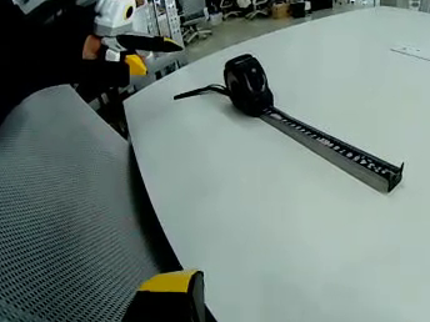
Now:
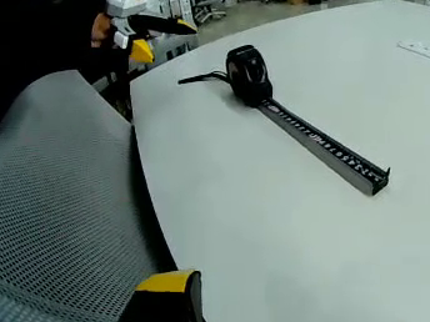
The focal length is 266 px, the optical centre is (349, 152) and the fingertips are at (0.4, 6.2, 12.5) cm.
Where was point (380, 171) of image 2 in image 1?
[394, 168]
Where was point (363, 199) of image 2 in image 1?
[378, 196]
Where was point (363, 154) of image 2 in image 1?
[373, 153]
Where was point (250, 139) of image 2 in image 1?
[253, 146]
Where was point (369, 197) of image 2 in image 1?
[384, 194]
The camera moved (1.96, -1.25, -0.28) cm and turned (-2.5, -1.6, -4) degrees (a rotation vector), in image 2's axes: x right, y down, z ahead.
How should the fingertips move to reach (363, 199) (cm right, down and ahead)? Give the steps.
Match in image 1: (378, 196)
Lens distortion: small
Corrected for the turn = (378, 196) rotated by (2.5, 1.6, 4) degrees = (383, 186)
Parallax in x = 383 - 363 = 20 px
Pixels from centre = 383 - 349 = 34 px
Depth = (focal length * move right - pixels from centre * move ahead) / parallax = (266 * 1.96 - 34 * (-0.28)) / 20 = (521.36 - (-9.52)) / 20 = 530.88 / 20 = 26.5 cm
Right of the camera = (x - centre x) * depth / focal length = (363 - 349) * 26.5 / 266 = 1.4 cm
Down from the camera = (y - centre y) * depth / focal length = (199 - 152) * 26.5 / 266 = 4.7 cm
Offset = (right, down, depth) - fingertips = (1.4, 4.7, 26.5) - (0.4, 6.2, 12.5) = (1.0, -1.5, 14.0) cm
Between the fingers? no
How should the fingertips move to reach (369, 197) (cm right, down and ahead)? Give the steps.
Match in image 1: (384, 194)
Lens distortion: small
Corrected for the turn = (384, 194) rotated by (2.5, 1.6, 4) degrees = (389, 185)
Parallax in x = 389 - 369 = 20 px
Pixels from centre = 389 - 349 = 40 px
Depth = (focal length * move right - pixels from centre * move ahead) / parallax = (266 * 1.96 - 40 * (-0.28)) / 20 = (521.36 - (-11.2)) / 20 = 532.56 / 20 = 26.6 cm
Right of the camera = (x - centre x) * depth / focal length = (369 - 349) * 26.6 / 266 = 2.0 cm
Down from the camera = (y - centre y) * depth / focal length = (197 - 152) * 26.6 / 266 = 4.5 cm
Offset = (right, down, depth) - fingertips = (2.0, 4.5, 26.6) - (0.4, 6.2, 12.5) = (1.6, -1.7, 14.1) cm
Between the fingers? no
